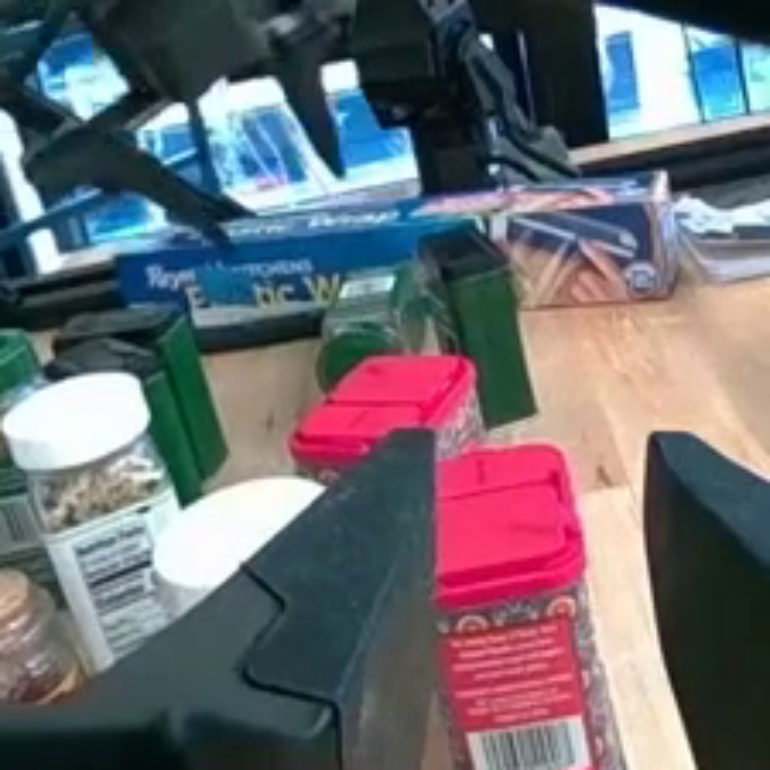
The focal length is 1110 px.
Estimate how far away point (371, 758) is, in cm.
6.8
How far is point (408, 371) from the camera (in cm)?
38.8
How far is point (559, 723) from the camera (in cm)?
28.3
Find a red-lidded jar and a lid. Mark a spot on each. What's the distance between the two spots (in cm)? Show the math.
Red-lidded jar: pixel (539, 758), depth: about 28.7 cm
Lid: pixel (73, 422), depth: about 34.3 cm
Gap across the image: about 16.1 cm
Depth gap = 34.3 - 28.7 = 5.6 cm
Distance = sqrt(gap across the image^2 + depth gap^2) = sqrt(16.1^2 + 5.6^2) = 17.0 cm
